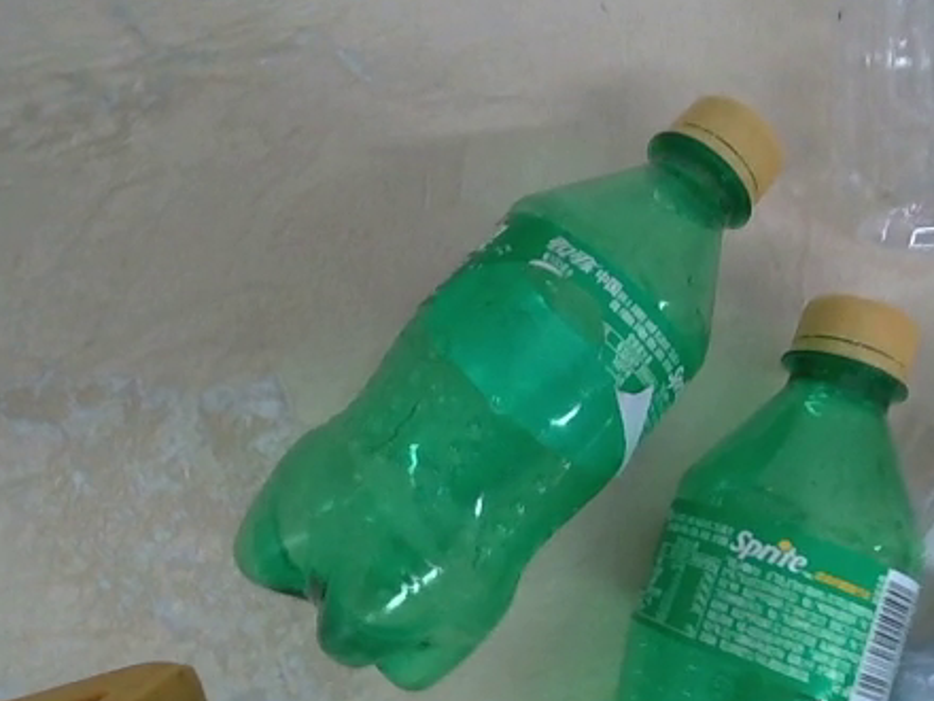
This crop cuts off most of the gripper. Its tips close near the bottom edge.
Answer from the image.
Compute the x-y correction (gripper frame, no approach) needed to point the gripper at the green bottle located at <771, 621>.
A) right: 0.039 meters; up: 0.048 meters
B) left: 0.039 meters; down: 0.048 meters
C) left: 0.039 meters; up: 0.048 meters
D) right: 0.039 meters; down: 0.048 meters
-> D
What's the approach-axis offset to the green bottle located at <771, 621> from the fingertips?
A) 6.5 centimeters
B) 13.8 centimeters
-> A
